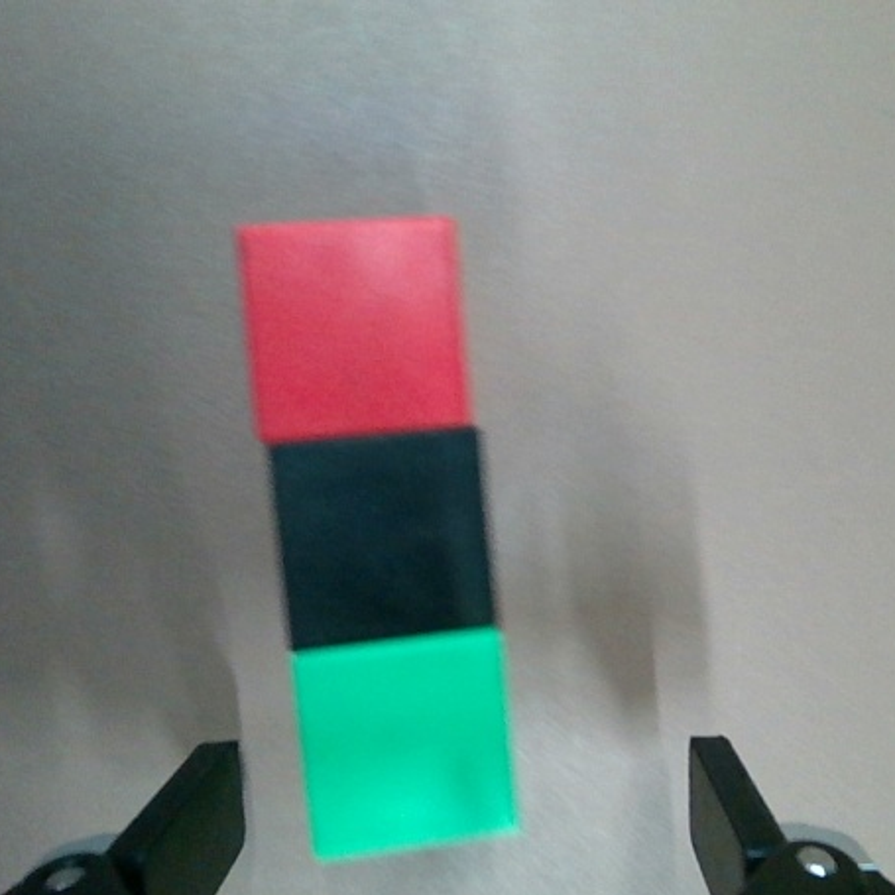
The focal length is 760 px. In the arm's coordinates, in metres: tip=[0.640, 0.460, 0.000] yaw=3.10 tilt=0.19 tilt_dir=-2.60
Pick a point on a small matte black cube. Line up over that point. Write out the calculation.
Small matte black cube: pixel (382, 516)
Where the gripper would land: (466, 752)
Gap right in the picture ≈ -0.016 m
Gap up in the picture ≈ 0.054 m
Picture right, in the arm's axes = (cos(yaw), sin(yaw)) = (cos(3.10), sin(3.10)) = (-0.999, 0.042)
Picture up, in the arm's axes = (-sin(yaw), cos(yaw)) = (-0.042, -0.999)
Move = gap right × picture right + gap up × picture up = -0.016 × (-0.999, 0.042) + 0.054 × (-0.042, -0.999) = (0.014, -0.055) m
New position = tip + move = (0.640, 0.460) + (0.014, -0.055) = (0.654, 0.405) m
Length of the move = √(0.014² + (-0.055)²) = 0.057 m
Lined up to begin with (within 0.02 m)? 0.057 ≥ 0.02, so no
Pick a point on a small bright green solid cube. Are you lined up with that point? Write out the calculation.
Small bright green solid cube: pixel (404, 716)
Where the gripper would land: (466, 752)
Gap right in the picture ≈ -0.014 m
Gap up in the picture ≈ 0.021 m
Picture right, in the arm's axes = (cos(yaw), sin(yaw)) = (cos(3.10), sin(3.10)) = (-0.999, 0.042)
Picture up, in the arm's axes = (-sin(yaw), cos(yaw)) = (-0.042, -0.999)
Move = gap right × picture right + gap up × picture up = -0.014 × (-0.999, 0.042) + 0.021 × (-0.042, -0.999) = (0.013, -0.022) m
New position = tip + move = (0.640, 0.460) + (0.013, -0.022) = (0.653, 0.438) m
Length of the move = √(0.013² + (-0.022)²) = 0.026 m
Lined up (within 0.02 m)? 0.026 ≥ 0.02, so no
